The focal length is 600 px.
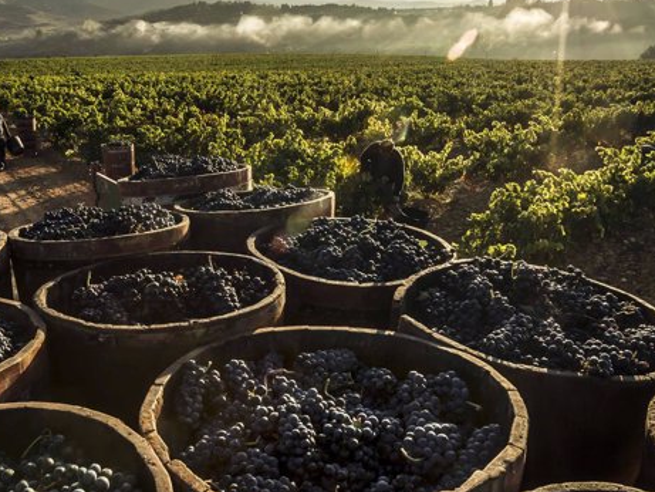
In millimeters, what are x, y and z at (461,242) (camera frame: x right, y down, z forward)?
(2331, -57, 10815)

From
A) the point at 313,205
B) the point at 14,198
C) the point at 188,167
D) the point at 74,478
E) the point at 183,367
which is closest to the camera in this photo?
the point at 74,478

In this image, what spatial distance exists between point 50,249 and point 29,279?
0.40 metres

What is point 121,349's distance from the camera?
3784mm

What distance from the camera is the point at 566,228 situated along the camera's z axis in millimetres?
9830

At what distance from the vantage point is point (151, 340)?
12.4 feet

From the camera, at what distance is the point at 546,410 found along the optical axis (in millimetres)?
3767

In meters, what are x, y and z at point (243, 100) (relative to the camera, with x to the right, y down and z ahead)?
(-3.51, -6.05, 24.72)

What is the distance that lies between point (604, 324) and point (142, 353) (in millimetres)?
3184

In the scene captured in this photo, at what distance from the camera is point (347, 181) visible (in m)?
10.9

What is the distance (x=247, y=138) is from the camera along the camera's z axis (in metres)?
18.5

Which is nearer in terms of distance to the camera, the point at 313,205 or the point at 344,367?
the point at 344,367

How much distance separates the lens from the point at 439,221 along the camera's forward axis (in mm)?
12910

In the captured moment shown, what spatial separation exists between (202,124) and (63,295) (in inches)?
541

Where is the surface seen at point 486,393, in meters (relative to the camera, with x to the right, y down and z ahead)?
(0.91, 0.85, 3.53)

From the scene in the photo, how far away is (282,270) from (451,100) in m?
23.9

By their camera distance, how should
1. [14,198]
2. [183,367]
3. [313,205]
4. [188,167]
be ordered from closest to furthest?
1. [183,367]
2. [313,205]
3. [188,167]
4. [14,198]

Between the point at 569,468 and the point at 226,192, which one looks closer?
the point at 569,468

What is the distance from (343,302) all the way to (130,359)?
5.60 feet

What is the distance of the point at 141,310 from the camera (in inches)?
167

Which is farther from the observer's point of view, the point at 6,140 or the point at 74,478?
the point at 6,140

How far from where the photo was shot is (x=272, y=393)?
3529 millimetres

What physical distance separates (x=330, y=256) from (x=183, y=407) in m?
2.20
